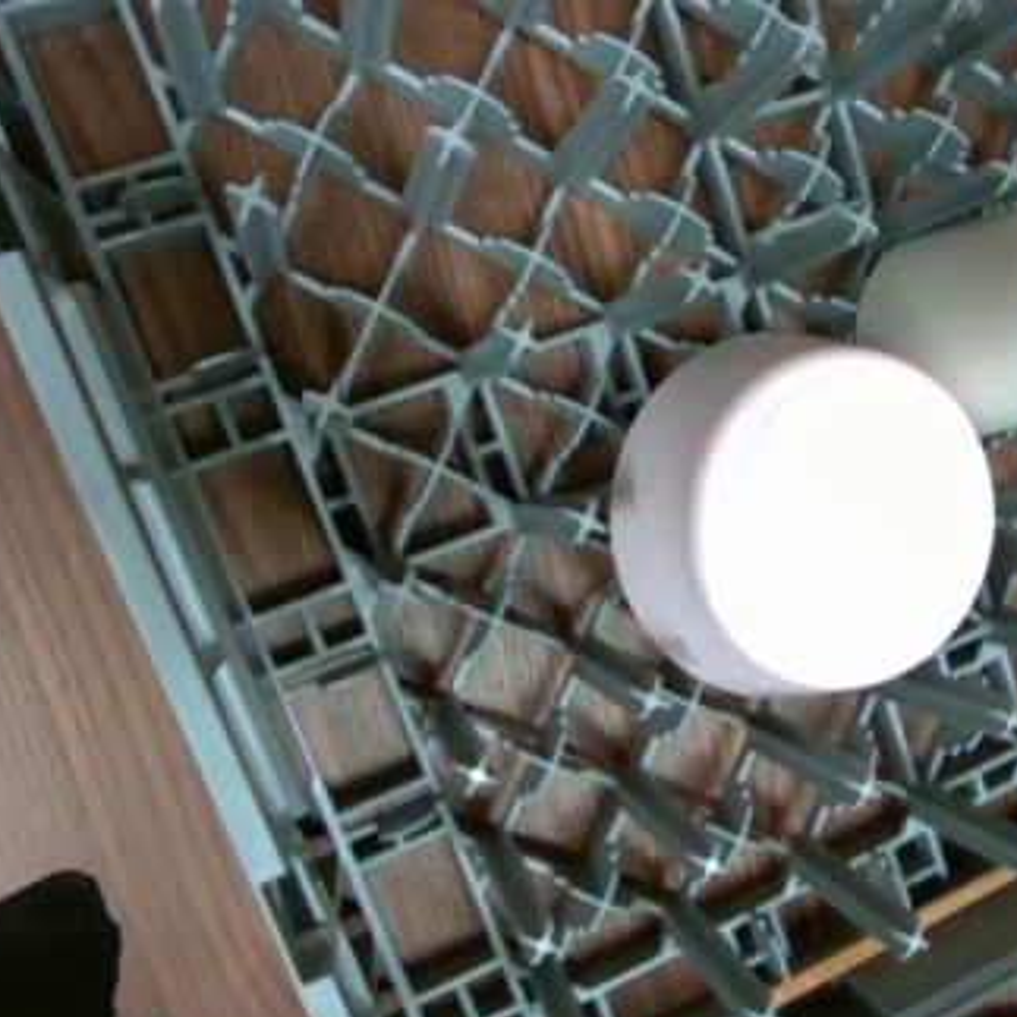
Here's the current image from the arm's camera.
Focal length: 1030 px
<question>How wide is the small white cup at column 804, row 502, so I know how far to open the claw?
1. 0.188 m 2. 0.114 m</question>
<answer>2.</answer>
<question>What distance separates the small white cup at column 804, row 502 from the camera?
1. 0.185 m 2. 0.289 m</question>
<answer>2.</answer>
